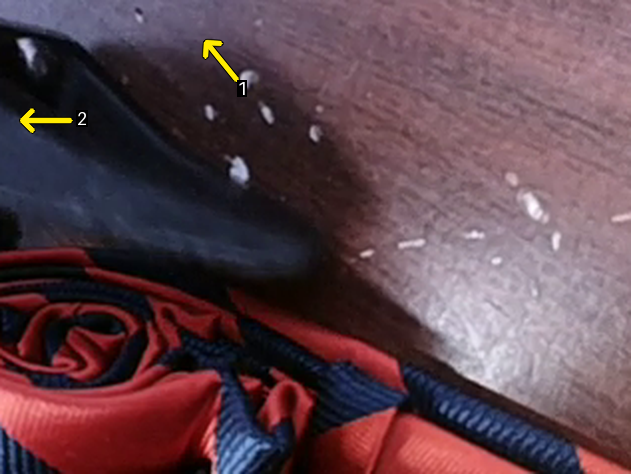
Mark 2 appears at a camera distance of eight centimetres.
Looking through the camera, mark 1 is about eleven centimetres away.
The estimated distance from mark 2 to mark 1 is four centimetres.
